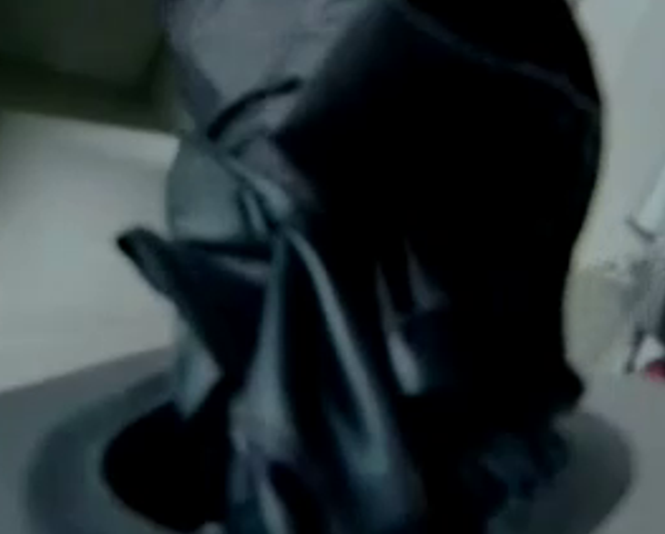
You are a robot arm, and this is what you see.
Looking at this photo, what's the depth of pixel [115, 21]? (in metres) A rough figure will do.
about 0.41 m
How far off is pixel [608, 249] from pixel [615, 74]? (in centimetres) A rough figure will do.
about 12 cm
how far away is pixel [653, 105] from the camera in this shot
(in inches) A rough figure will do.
about 8 in
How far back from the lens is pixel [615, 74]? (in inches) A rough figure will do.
about 8 in
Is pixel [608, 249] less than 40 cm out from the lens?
yes
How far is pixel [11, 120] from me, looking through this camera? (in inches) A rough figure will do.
about 10 in
